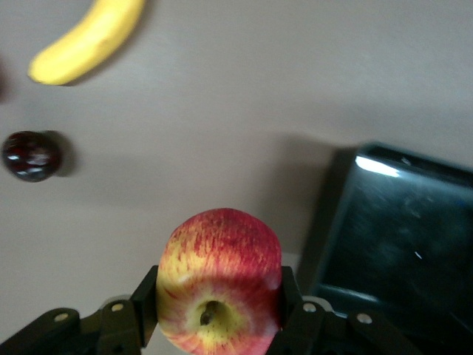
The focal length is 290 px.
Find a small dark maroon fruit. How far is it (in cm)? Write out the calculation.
Position in the image: (29, 156)
Edge pixels: (14, 175), (47, 136)
Size in the image = sqrt((47 - 14)^2 + (175 - 136)^2) = 51 px
Real size: about 5.8 cm
Distance = focal length * real size / size in the image = 290 * 5.8 / 51 = 33.0 cm
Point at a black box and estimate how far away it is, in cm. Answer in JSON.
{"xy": [399, 244], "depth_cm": 40.8}
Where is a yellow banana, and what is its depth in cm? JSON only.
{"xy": [89, 41], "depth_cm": 29.7}
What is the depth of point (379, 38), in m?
0.327
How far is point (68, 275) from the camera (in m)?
0.433
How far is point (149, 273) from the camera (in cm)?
14.6
